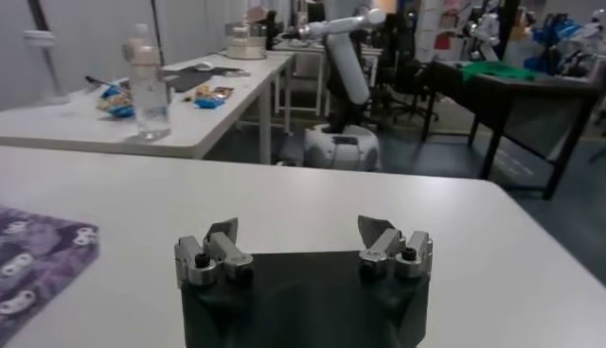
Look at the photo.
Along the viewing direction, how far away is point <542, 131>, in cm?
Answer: 214.7 cm
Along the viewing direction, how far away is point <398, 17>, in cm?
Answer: 367.1 cm
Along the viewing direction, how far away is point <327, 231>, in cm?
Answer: 43.6 cm
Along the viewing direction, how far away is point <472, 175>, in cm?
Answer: 250.3 cm
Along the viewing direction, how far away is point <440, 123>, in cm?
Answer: 365.5 cm
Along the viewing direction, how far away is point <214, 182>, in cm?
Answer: 54.2 cm
